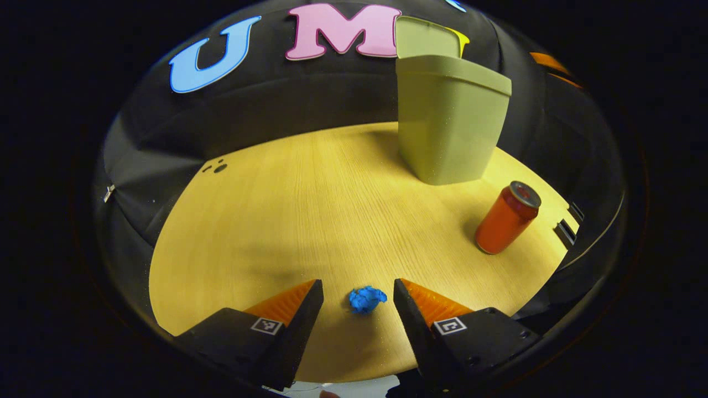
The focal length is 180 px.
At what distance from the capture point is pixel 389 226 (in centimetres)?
27.3

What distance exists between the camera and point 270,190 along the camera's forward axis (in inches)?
13.89

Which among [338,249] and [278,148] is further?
[278,148]

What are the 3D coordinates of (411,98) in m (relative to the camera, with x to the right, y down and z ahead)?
(0.105, -0.230, 0.268)

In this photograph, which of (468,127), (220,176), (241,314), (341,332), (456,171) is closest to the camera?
(241,314)

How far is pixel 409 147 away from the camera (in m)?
0.363

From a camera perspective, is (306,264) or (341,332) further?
(306,264)

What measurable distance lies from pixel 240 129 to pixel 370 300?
0.641 metres

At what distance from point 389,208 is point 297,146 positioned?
386mm

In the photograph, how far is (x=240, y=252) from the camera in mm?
238

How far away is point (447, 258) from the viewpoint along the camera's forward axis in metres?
0.222

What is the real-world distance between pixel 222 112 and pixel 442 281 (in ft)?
2.358

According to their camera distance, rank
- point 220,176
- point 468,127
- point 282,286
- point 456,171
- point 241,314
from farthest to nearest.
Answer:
point 220,176 → point 456,171 → point 468,127 → point 282,286 → point 241,314

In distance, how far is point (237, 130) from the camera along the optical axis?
17.79 inches

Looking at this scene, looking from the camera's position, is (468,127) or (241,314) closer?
(241,314)

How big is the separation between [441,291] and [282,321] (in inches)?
7.77

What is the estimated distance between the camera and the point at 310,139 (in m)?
0.543

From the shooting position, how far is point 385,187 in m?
0.343

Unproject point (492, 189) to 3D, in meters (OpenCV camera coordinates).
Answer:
(0.322, -0.041, 0.329)

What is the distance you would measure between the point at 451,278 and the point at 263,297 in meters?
0.258

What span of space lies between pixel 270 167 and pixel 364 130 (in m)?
0.352

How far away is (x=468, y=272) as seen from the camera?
0.656ft

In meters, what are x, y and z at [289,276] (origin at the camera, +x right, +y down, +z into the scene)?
(-0.092, 0.112, 0.213)
